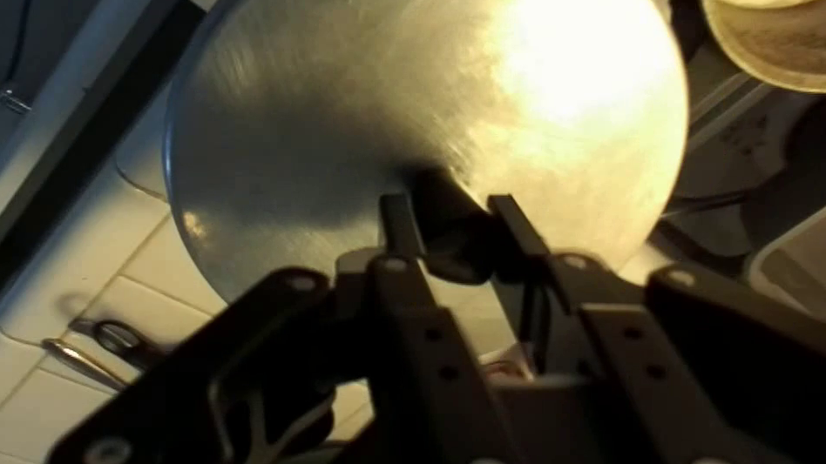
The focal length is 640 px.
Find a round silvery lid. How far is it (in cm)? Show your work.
Pixel: (439, 36)
Edges: (168, 110), (682, 67)
Size in pixels = sqrt((682 - 168)^2 + (110 - 67)^2) = 516 px
True size: about 14.1 cm
Distance = focal length * true size / size in pixels = 640 * 14.1 / 516 = 17.5 cm
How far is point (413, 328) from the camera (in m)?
0.099
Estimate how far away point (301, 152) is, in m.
0.179
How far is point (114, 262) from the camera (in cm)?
38.3
